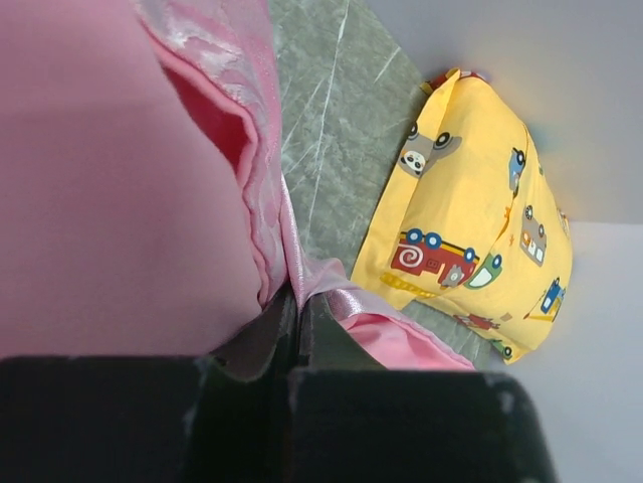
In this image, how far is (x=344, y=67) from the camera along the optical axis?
395 mm

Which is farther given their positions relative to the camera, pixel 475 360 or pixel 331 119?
pixel 475 360

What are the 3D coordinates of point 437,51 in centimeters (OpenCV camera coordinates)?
(13.5, -22.0, 44.7)

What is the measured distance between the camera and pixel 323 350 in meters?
0.083

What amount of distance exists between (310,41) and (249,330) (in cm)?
33.9

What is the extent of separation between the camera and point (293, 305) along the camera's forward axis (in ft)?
0.392

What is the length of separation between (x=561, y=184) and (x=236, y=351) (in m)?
0.707

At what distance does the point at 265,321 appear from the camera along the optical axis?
0.103 m

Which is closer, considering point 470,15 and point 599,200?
point 470,15

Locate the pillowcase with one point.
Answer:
(121, 181)

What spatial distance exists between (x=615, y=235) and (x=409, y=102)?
0.517m

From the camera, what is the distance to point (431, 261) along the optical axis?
433 mm

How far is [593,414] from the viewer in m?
0.649

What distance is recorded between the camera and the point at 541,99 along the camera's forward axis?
1.541 ft

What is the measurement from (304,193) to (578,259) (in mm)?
626

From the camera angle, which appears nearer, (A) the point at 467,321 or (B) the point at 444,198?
(B) the point at 444,198

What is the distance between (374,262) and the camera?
43.9 cm

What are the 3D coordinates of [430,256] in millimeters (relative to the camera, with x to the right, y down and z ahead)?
(121, 13, 431)
